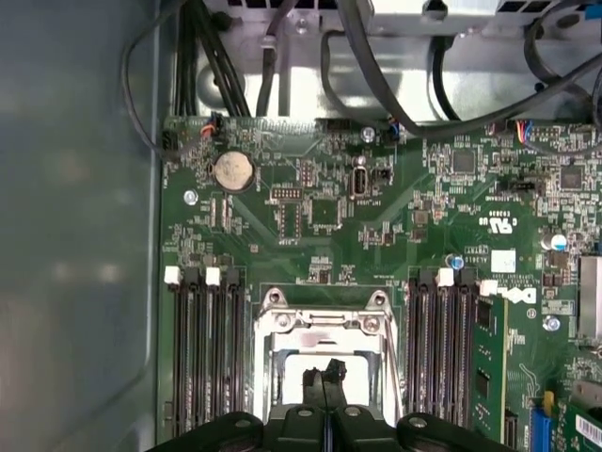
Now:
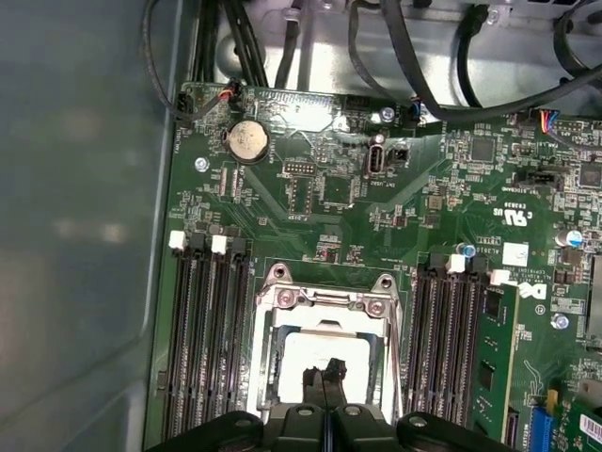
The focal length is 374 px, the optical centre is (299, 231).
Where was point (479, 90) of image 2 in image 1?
[456, 102]
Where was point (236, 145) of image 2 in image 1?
[222, 177]
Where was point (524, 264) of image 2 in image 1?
[512, 270]
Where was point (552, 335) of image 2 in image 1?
[545, 337]
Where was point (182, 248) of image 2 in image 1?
[177, 282]
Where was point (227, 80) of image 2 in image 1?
[208, 112]
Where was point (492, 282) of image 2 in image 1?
[481, 293]
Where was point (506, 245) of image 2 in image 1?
[494, 253]
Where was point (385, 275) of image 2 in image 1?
[378, 292]
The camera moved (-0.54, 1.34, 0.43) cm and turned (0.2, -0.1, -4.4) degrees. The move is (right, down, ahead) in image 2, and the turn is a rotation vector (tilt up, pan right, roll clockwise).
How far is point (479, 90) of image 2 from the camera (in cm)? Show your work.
Match in image 1: (456, 102)
Lens distortion: small
With the camera's turn undone = (456, 102) rotated by (-0.2, 0.1, 4.4) degrees = (466, 116)
Parallax in y = 116 - 90 = 26 px
Pixels from centre = 116 - 231 = -115 px
Depth = (focal length * move down - pixels from centre * move ahead) / parallax = (374 * 1.34 - (-115) * 0.43) / 26 = (501.16 - (-49.45)) / 26 = 550.61 / 26 = 21.2 cm
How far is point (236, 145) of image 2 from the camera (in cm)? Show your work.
Match in image 1: (222, 177)
Lens distortion: small
With the camera's turn undone = (222, 177) rotated by (-0.2, 0.1, 4.4) degrees = (227, 173)
Parallax in y = 173 - 145 = 28 px
Pixels from centre = 173 - 231 = -58 px
Depth = (focal length * move down - pixels from centre * move ahead) / parallax = (374 * 1.34 - (-58) * 0.43) / 28 = (501.16 - (-24.94)) / 28 = 526.1 / 28 = 18.8 cm
